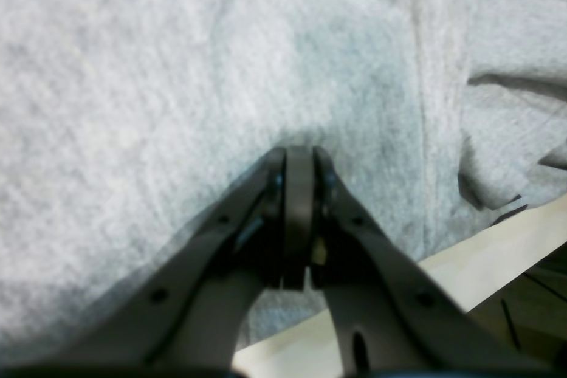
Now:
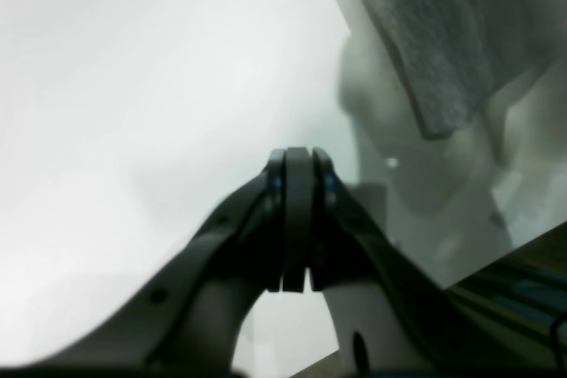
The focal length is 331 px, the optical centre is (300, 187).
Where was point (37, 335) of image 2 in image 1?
out of view
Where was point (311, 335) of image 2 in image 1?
out of view
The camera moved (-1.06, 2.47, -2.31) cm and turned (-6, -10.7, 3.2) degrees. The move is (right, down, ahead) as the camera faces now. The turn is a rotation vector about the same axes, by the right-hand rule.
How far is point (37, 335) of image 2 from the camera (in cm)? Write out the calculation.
In image 1: out of view, so can't triangulate
Depth by eye ≈ 14.2 cm
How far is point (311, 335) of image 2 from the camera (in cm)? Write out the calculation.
In image 1: out of view, so can't triangulate
Depth by eye ≈ 17.3 cm
